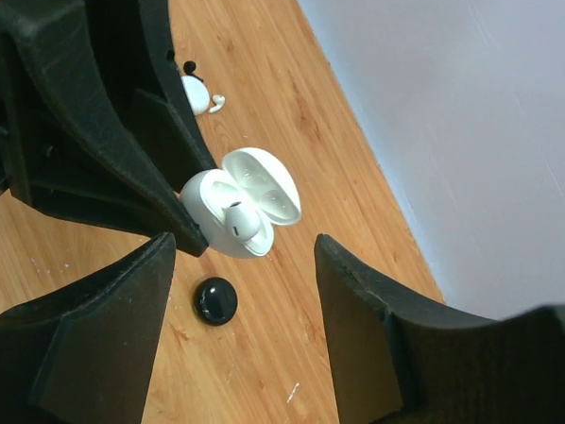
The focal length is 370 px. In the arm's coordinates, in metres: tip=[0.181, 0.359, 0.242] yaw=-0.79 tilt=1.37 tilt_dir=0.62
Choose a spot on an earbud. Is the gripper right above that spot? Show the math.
Earbud: pixel (242, 220)
Going straight down, the gripper lands at: (84, 310)
Error right in the picture: about 0.000 m
Error up in the picture: about 0.011 m
Picture right, in the arm's axes = (cos(yaw), sin(yaw)) = (cos(-0.79), sin(-0.79)) = (0.704, -0.710)
Picture up, in the arm's axes = (-sin(yaw), cos(yaw)) = (0.710, 0.704)
Move = error right * picture right + error up * picture up = 0.000 * (0.704, -0.710) + 0.011 * (0.710, 0.704) = (0.008, 0.008) m
Goal = tip + move = (0.181, 0.359) + (0.008, 0.008) = (0.189, 0.367) m
Distance to move = sqrt(0.008^2 + 0.008^2) = 0.011 m
Lined up (within 0.02 m)? 0.011 < 0.02, so yes
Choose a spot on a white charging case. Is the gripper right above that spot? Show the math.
White charging case: pixel (253, 176)
Going straight down, the gripper lands at: (84, 310)
Error right in the picture: about 0.003 m
Error up in the picture: about 0.032 m
Picture right, in the arm's axes = (cos(yaw), sin(yaw)) = (cos(-0.79), sin(-0.79)) = (0.704, -0.710)
Picture up, in the arm's axes = (-sin(yaw), cos(yaw)) = (0.710, 0.704)
Move = error right * picture right + error up * picture up = 0.003 * (0.704, -0.710) + 0.032 * (0.710, 0.704) = (0.025, 0.020) m
Goal = tip + move = (0.181, 0.359) + (0.025, 0.020) = (0.206, 0.379) m
Distance to move = sqrt(0.025^2 + 0.020^2) = 0.032 m
Lined up (within 0.02 m)? 0.032 >= 0.02, so no
